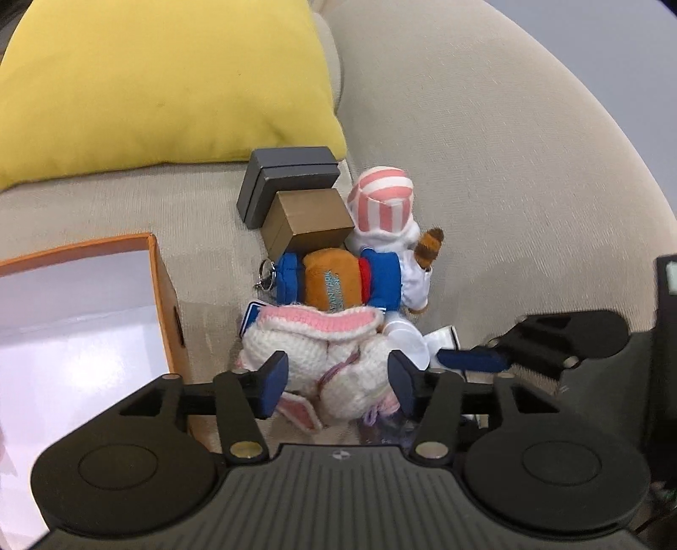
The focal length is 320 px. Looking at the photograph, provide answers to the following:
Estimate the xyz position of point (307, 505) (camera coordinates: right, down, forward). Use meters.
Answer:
(-0.006, 0.038, 0.044)

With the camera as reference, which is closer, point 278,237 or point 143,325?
point 143,325

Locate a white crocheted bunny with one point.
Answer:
(321, 358)

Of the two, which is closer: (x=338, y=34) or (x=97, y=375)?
(x=97, y=375)

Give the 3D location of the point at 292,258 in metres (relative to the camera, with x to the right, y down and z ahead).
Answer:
(-0.039, -0.018, 0.237)

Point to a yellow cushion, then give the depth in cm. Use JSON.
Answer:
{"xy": [160, 84], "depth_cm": 18.3}

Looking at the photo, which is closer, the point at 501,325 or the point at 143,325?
the point at 143,325

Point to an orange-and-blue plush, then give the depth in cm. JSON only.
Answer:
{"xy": [335, 280], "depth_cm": 22.8}

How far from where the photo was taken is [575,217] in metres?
0.22

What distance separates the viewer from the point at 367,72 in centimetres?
38.2

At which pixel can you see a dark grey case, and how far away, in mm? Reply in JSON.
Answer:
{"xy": [287, 177], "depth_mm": 230}

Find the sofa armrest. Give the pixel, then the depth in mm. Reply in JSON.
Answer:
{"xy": [508, 169], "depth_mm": 276}

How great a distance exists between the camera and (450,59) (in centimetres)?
30.4

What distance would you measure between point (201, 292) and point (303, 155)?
136 mm

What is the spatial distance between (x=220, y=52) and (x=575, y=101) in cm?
33.5

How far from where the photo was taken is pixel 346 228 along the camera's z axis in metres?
0.25

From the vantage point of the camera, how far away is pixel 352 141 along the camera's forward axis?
405mm

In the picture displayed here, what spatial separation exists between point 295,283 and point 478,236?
19.5 centimetres

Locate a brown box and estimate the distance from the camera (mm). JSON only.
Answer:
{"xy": [309, 219], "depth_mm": 236}

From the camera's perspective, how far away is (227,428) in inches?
2.66

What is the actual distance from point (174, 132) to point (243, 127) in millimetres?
60

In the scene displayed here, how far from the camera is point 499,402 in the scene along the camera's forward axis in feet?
0.24

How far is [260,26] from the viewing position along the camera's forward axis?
0.20 meters
